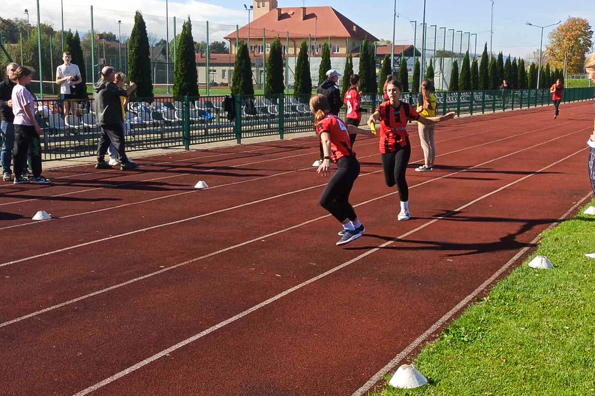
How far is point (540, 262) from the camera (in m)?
6.68
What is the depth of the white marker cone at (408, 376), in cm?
411.7
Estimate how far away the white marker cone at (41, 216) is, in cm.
928.9
